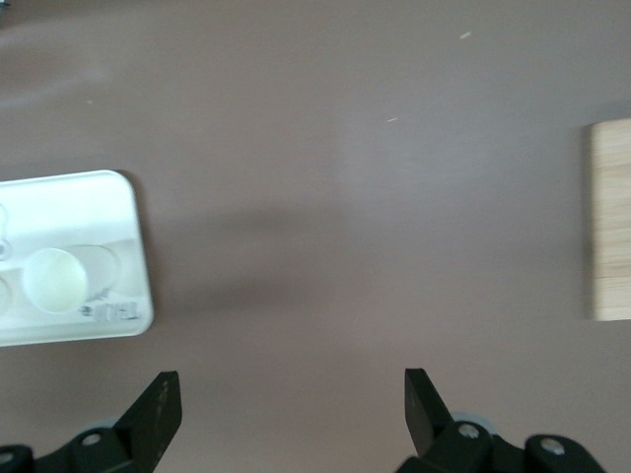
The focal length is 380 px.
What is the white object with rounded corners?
Tray

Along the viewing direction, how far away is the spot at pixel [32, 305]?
52.2 cm

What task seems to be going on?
Tabletop object manipulation

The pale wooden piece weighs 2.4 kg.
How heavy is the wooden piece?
2.4 kg

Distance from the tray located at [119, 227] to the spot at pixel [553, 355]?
58.4 cm

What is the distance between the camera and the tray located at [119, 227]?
49.7 cm

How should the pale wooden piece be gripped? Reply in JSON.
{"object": "pale wooden piece", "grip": "by an edge", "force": "firm"}

